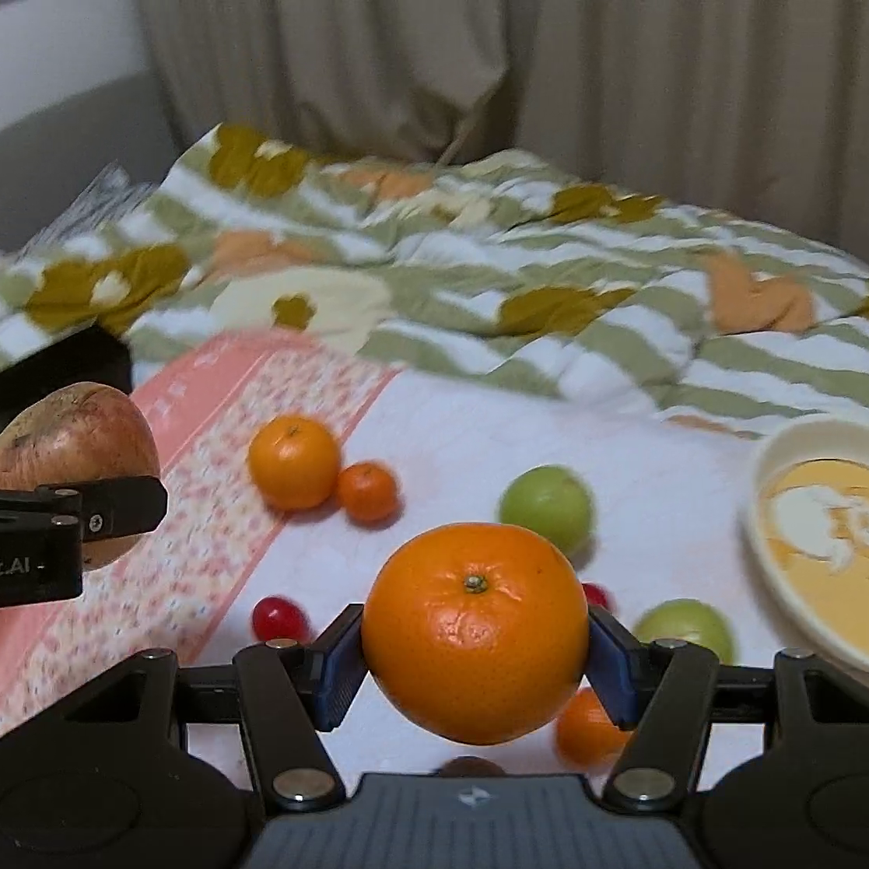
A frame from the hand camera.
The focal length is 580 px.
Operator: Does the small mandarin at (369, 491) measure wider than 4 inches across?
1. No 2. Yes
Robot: 1.
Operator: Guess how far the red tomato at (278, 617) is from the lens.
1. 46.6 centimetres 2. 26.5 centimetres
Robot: 2.
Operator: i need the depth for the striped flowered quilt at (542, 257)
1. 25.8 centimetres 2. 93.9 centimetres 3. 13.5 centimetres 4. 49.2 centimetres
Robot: 2.
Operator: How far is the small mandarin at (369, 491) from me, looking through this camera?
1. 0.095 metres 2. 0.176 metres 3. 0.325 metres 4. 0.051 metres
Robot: 3.
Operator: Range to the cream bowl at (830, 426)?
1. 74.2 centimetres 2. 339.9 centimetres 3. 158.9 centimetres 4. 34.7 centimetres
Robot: 4.
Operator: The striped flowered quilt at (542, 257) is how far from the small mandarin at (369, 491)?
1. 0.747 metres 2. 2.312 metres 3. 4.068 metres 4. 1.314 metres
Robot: 1.
